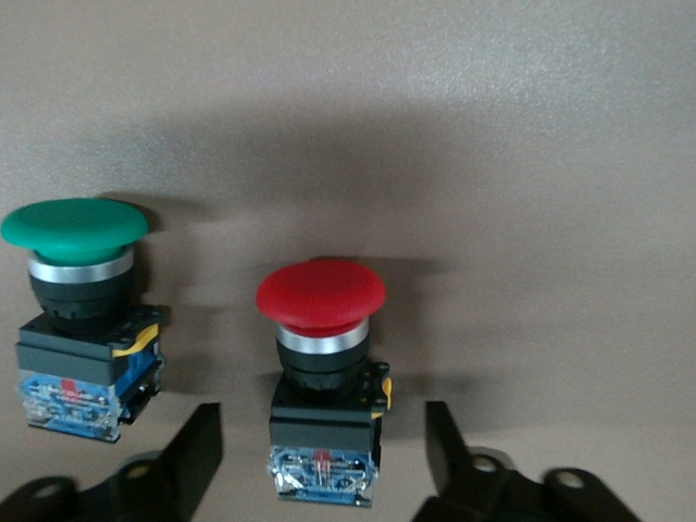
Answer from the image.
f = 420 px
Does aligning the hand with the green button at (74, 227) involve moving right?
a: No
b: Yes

a

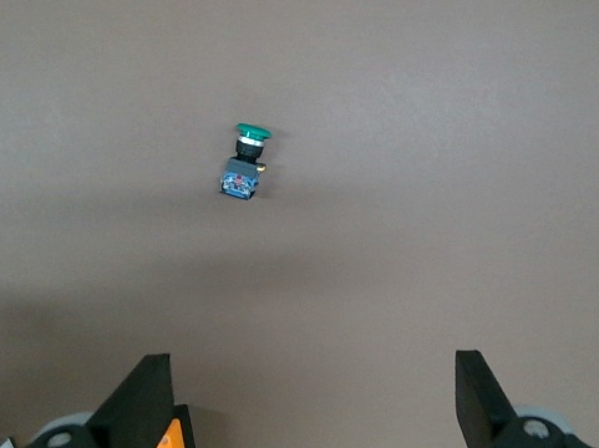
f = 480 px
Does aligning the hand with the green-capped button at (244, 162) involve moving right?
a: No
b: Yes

a

